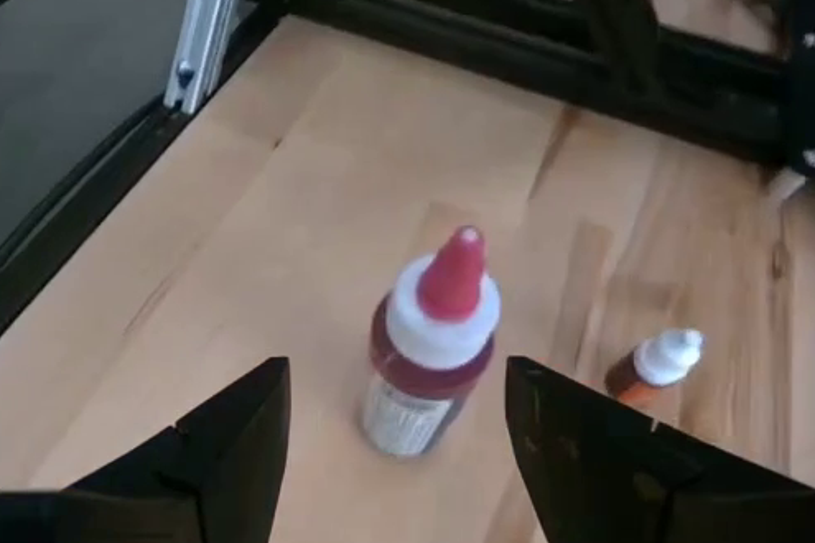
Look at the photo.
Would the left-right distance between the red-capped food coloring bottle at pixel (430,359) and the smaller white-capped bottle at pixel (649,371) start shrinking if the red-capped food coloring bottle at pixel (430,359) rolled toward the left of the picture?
No
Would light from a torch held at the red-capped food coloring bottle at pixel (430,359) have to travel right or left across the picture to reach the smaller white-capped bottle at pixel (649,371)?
Right
